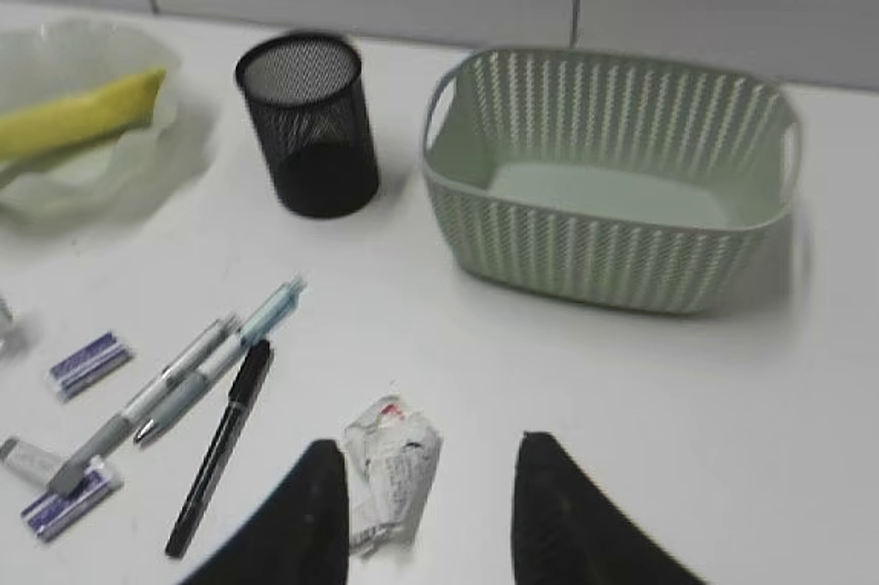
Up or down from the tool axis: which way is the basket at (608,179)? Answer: It's down.
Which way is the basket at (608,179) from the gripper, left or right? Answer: Right, as far as I can tell.
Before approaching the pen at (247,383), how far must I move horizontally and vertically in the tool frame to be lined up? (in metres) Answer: It's 0.103 metres left and 0.131 metres down in the gripper's frame.
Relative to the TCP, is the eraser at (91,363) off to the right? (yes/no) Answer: no
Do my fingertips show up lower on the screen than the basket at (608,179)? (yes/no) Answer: Yes.
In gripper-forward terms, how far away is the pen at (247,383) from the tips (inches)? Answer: Roughly 11.4 inches ahead of the tips.
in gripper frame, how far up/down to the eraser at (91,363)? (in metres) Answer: Move the gripper 0.126 metres down.
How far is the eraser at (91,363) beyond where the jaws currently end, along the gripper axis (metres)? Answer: It's 0.309 metres.
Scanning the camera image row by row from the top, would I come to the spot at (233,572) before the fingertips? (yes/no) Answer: No.
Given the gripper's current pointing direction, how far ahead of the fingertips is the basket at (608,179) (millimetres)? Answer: Approximately 422 millimetres.
